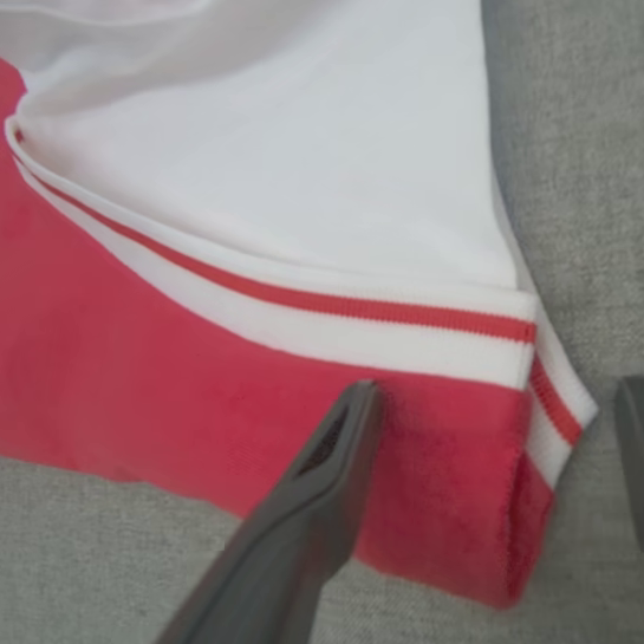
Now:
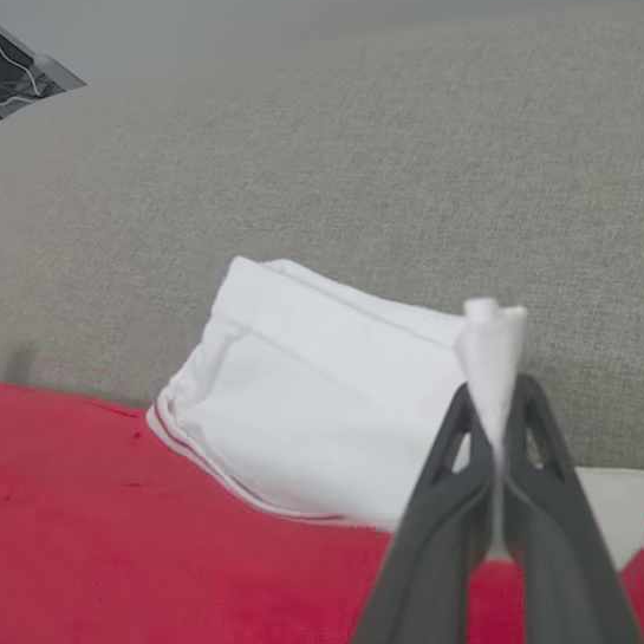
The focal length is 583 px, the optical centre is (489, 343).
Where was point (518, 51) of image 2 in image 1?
out of view
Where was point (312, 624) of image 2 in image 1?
[113, 355]
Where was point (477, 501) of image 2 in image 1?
on the gripper
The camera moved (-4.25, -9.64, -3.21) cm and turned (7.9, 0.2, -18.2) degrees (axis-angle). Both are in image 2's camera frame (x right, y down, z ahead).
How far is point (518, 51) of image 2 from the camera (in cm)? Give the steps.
Match in image 1: out of view, so can't triangulate
Depth by eye ≈ 27.3 cm
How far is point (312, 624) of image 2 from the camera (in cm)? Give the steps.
Match in image 1: (113, 355)
Lens distortion: small
Without the rotation = (113, 355) rotated by (-7.9, -0.2, 18.2) degrees = (113, 316)
Disparity in y = 316 - 624 = -308 px
Pixels from centre = 316 - 343 = -27 px
Depth = (focal length × move down - pixels from centre × move ahead) / disparity = (583 × (-9.64) - (-27) × (-3.21)) / (-308) = (-5620.12 - 86.67) / (-308) = -5706.79 / (-308) = 18.5 cm
